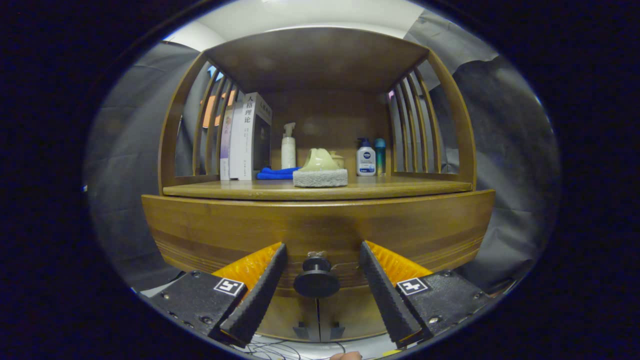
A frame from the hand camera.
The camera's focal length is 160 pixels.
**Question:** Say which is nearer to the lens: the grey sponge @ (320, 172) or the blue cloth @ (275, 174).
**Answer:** The grey sponge is closest.

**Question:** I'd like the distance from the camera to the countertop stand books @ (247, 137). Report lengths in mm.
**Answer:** Looks like 351 mm.

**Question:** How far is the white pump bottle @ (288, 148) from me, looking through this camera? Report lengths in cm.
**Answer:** I'd estimate 46.5 cm.

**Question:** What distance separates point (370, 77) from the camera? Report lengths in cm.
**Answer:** Its depth is about 39.4 cm.

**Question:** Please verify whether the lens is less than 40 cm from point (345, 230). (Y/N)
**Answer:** Y

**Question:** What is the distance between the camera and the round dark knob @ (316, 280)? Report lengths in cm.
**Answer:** It's about 10.5 cm away.

